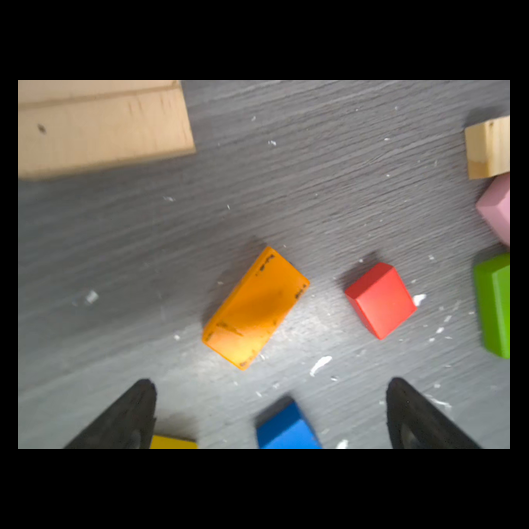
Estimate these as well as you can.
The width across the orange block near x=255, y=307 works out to 3 centimetres.
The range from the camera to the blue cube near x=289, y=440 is 15 centimetres.
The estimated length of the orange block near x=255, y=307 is 6 centimetres.
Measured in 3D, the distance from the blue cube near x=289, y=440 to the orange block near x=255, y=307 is 8 centimetres.
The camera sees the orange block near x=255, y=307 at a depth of 13 centimetres.
